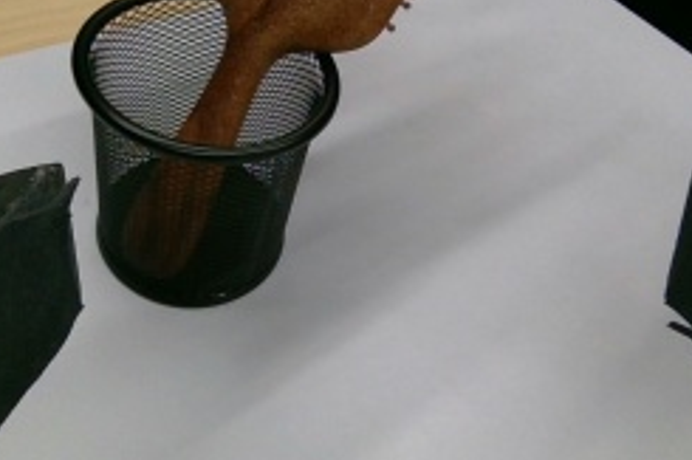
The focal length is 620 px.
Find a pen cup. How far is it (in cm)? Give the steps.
Position in the image: (151, 38)
Endpoints: (94, 112), (295, 187)
Size in pixels = √((295 − 94)² + (187 − 112)²) = 215 px
Real size ≈ 7.4 cm
Distance = focal length × real size ÷ size in pixels = 620 × 7.4 ÷ 215 = 21.3 cm
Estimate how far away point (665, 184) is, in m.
0.384
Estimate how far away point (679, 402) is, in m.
0.282
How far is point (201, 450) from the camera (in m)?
0.221
